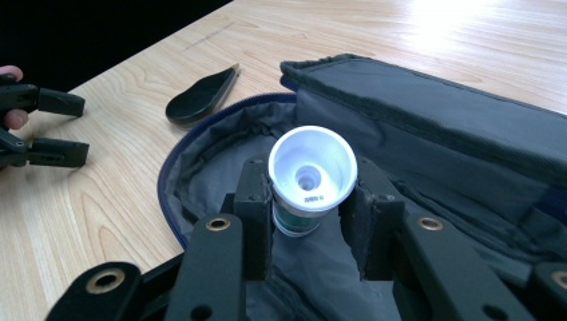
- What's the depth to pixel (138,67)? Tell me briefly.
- It's 38.5 cm away.
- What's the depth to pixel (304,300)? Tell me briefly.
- It's 13.9 cm away.
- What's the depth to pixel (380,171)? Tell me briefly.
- It's 9.1 cm away.
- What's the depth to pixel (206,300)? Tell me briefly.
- It's 4.9 cm away.
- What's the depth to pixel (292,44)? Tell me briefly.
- It's 33.8 cm away.
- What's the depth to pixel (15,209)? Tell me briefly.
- It's 24.8 cm away.
